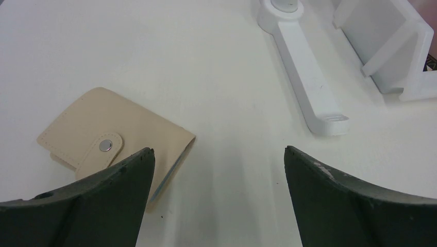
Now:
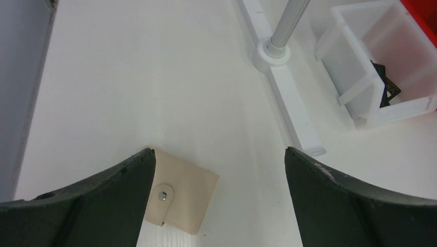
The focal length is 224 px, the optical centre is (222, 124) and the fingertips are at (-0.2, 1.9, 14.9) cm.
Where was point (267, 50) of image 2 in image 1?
[274, 2]
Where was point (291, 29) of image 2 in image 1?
out of view
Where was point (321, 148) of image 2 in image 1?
[341, 116]
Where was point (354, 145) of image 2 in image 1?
[385, 124]
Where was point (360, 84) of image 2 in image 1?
[397, 38]
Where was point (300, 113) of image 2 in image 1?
[313, 74]
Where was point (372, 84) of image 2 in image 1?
[415, 33]
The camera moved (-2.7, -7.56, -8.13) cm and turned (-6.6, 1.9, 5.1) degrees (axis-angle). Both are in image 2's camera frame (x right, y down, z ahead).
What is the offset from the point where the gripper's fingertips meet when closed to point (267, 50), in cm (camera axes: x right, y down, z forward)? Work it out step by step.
In image 1: (274, 2)
Lens distortion: small
With the camera's turn undone = (274, 2) rotated by (6.6, -1.9, -5.1) degrees = (257, -37)
Disparity in y = -37 − 50 = -87 px
Pixels from centre = -37 − 124 = -161 px
Depth = (focal length × move down − pixels from centre × move ahead) / disparity = (224 × (-7.56) − (-161) × (-8.13)) / (-87) = (-1693.44 − 1308.93) / (-87) = -3002.37 / (-87) = 34.5 cm
Right of the camera = (x − centre x) × depth / focal length = (267 − 222) × 34.5 / 224 = 6.9 cm
Down from the camera = (y − centre y) × depth / focal length = (50 − 124) × 34.5 / 224 = -11.4 cm
Offset = (right, down, depth) − fingertips = (6.9, -11.4, 34.5) − (-0.2, 1.9, 14.9) = (7.1, -13.3, 19.6) cm
Would the fingertips close on that exact spot? no
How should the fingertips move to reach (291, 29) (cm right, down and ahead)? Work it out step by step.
In image 1: out of view, so can't triangulate
Depth by eye ≈ 29.7 cm
Right of the camera ≈ 9.3 cm
Down from the camera ≈ -12.8 cm
Offset = (right, down, depth) − fingertips = (9.3, -12.8, 29.7) − (-0.2, 1.9, 14.9) = (9.5, -14.7, 14.8) cm
Would the fingertips close on that exact spot? no
